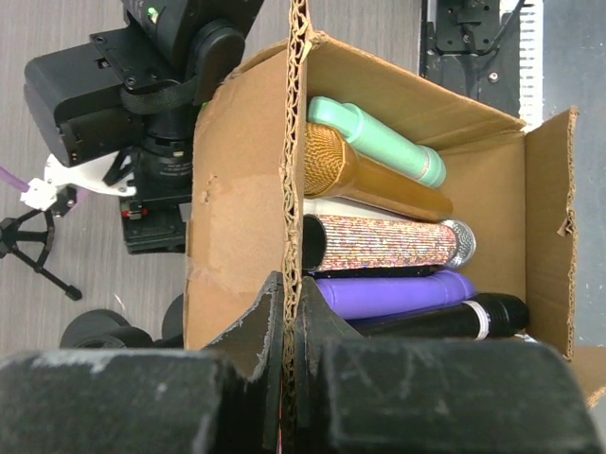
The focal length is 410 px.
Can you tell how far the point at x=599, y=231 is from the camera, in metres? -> 0.448 metres.
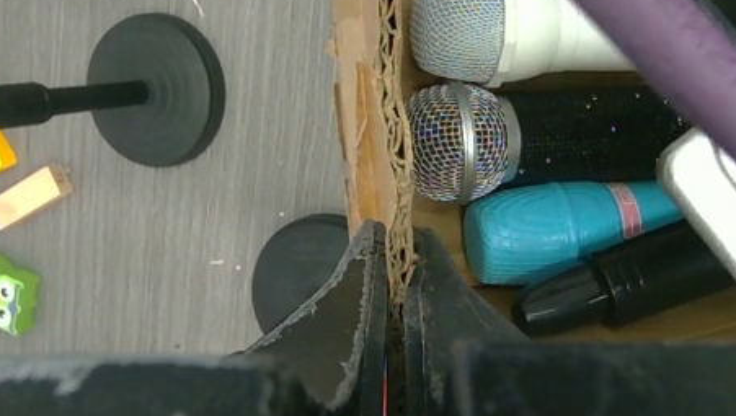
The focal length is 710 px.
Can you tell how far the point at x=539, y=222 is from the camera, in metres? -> 0.287 metres.
